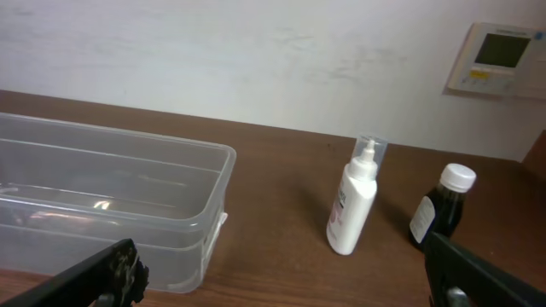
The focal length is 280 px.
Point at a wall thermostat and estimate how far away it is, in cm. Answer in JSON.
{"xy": [499, 68], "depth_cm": 52.7}
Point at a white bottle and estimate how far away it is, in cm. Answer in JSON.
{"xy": [357, 191], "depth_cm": 28.1}
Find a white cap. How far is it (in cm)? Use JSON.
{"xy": [457, 178], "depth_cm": 30.0}
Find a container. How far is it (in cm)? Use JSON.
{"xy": [103, 186], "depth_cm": 35.2}
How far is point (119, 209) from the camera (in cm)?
34.6
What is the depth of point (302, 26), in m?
0.532
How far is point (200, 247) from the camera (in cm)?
23.1
